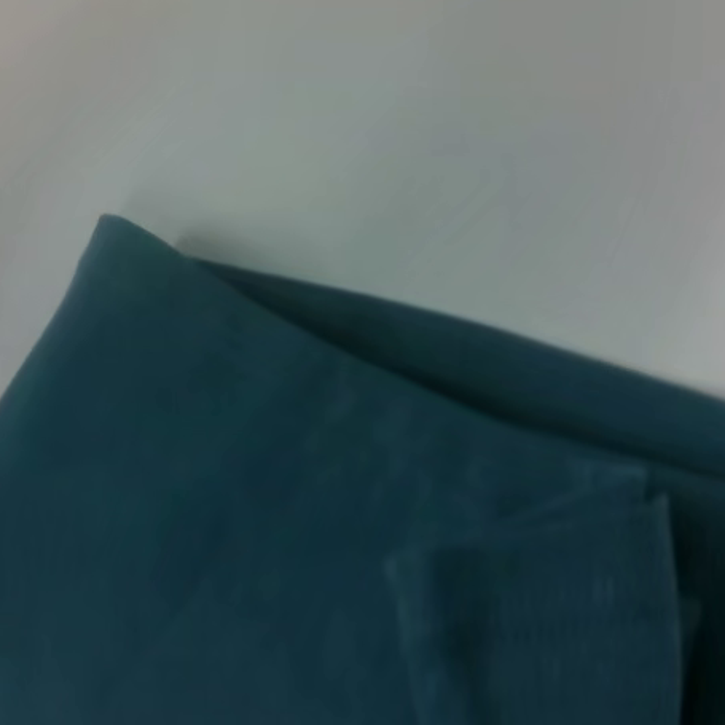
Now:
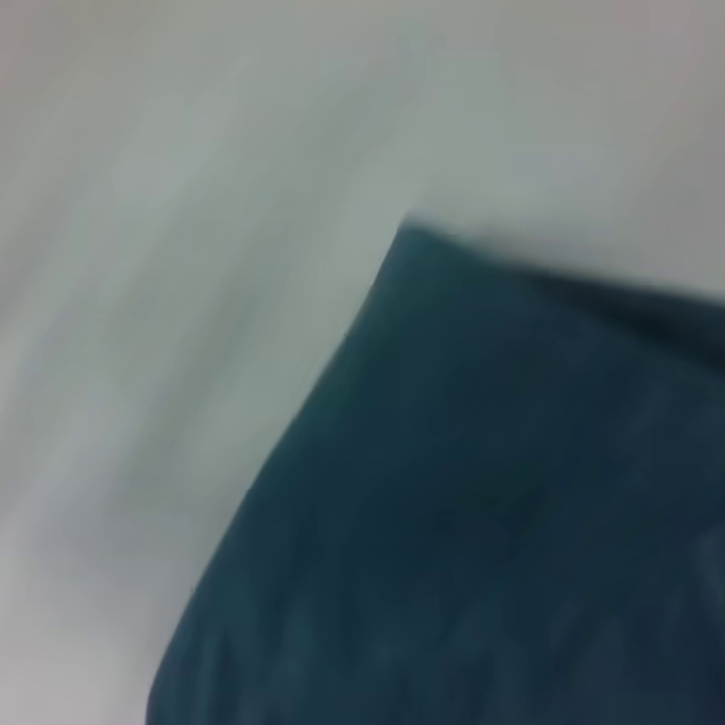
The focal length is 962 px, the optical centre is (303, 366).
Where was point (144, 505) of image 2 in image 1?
out of view
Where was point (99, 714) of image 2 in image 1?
out of view
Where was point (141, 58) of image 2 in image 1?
out of view
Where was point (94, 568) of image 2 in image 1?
out of view
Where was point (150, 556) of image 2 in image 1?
out of view
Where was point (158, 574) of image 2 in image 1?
out of view
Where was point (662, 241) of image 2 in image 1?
[360, 259]
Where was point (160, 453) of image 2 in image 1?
out of view
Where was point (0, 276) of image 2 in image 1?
out of view
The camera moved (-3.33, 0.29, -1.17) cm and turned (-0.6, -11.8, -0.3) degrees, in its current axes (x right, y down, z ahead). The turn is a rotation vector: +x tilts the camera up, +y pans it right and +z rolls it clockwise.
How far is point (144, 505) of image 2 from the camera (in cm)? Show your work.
Match in image 1: out of view, so can't triangulate
Estimated depth: about 40.8 cm
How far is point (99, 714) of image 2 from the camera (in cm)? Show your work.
Match in image 1: out of view, so can't triangulate
Estimated depth: about 37.8 cm
